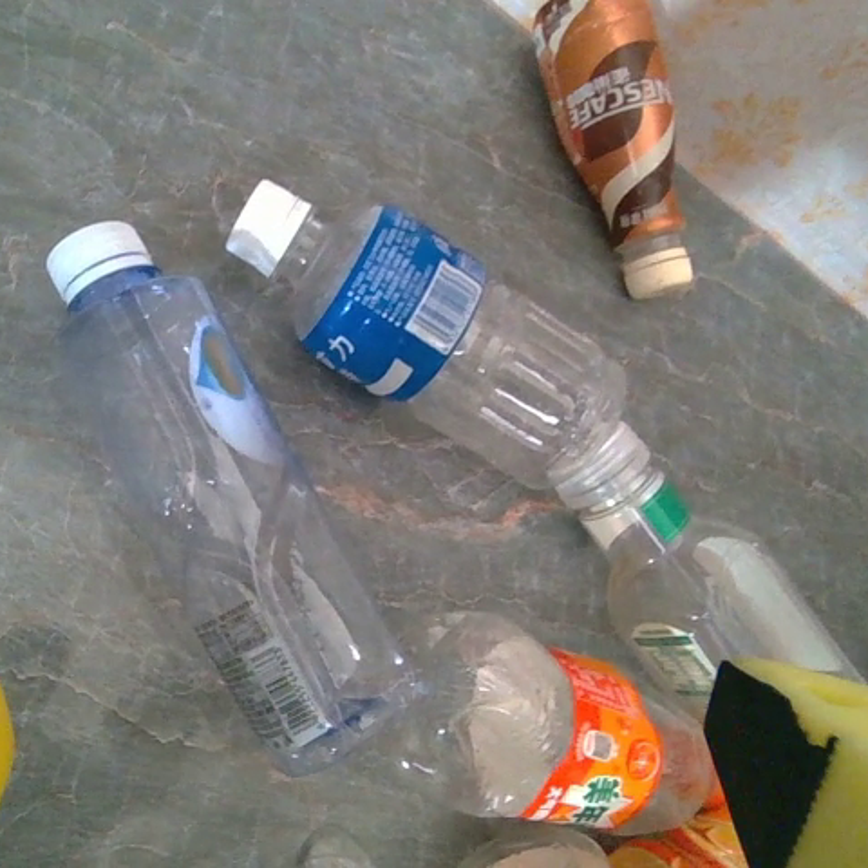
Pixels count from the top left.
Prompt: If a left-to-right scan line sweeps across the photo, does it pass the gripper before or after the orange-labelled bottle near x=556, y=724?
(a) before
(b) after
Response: (a) before

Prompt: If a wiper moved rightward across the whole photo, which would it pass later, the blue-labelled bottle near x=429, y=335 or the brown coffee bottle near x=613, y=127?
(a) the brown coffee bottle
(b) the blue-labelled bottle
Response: (a) the brown coffee bottle

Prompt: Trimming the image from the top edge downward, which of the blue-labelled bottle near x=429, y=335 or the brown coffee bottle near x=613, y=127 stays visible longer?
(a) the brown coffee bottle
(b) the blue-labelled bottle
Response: (b) the blue-labelled bottle

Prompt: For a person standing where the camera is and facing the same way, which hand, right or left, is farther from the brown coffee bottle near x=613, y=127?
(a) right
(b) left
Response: (b) left

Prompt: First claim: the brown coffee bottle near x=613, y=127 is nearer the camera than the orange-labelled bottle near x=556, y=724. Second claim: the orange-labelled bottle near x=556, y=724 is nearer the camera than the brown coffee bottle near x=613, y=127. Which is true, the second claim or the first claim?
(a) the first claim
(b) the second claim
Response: (b) the second claim

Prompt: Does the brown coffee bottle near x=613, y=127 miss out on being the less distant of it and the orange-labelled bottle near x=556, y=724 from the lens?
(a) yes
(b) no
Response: (a) yes

